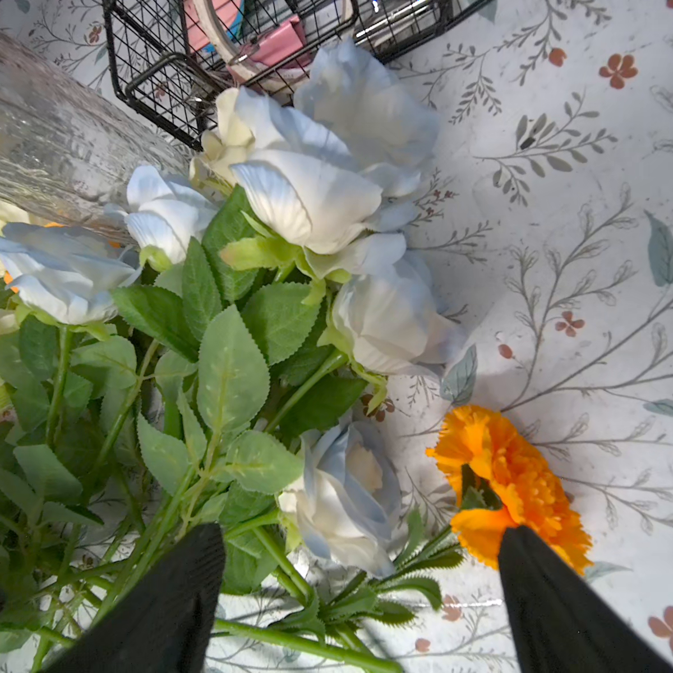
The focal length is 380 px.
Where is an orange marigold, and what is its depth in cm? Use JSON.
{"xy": [513, 461], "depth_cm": 16.0}
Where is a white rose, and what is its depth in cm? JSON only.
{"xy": [64, 267], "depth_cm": 19.4}
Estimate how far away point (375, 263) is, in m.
0.161
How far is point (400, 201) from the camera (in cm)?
18.7
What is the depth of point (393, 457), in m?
0.218
